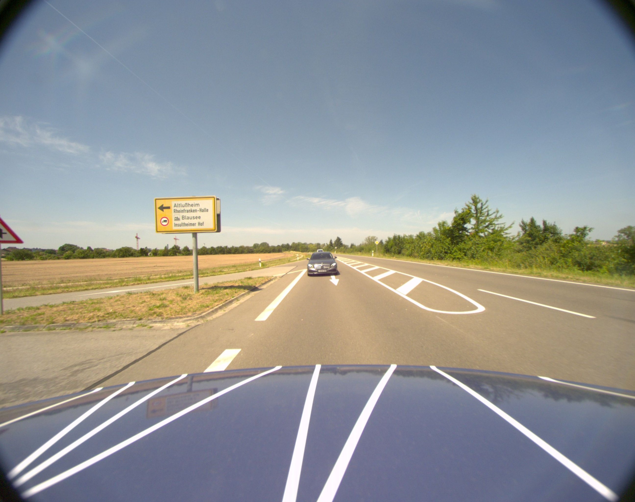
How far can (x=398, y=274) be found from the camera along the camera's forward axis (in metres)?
13.4

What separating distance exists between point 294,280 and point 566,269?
49.5 ft

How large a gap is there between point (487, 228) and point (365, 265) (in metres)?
13.3

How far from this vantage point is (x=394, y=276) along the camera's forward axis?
12502 millimetres

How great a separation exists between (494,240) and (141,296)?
2722cm

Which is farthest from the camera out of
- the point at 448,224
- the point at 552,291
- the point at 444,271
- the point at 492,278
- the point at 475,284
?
the point at 448,224

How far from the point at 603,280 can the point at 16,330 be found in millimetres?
20082

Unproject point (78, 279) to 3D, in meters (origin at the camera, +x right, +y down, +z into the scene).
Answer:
(-21.65, 2.33, 20.08)

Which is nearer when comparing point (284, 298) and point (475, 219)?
point (284, 298)

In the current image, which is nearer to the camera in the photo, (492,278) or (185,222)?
(185,222)

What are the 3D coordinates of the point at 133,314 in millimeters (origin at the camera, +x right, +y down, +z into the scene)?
(-5063, 1663, 6097)

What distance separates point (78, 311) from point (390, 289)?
1032 centimetres

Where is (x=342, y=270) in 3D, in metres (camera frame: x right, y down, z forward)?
(1.83, 1.32, 17.51)

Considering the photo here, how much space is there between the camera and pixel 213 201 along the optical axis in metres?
7.87

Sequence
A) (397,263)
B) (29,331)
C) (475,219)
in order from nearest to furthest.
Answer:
(29,331)
(397,263)
(475,219)

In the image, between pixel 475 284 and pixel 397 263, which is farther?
pixel 397 263

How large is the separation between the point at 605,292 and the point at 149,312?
45.2ft

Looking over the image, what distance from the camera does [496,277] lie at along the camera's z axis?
10944mm

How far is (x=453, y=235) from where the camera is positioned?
2299 cm

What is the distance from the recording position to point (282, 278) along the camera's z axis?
45.4 feet

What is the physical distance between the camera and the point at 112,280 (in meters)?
19.5

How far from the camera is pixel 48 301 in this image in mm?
9771

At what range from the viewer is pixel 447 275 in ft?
39.4
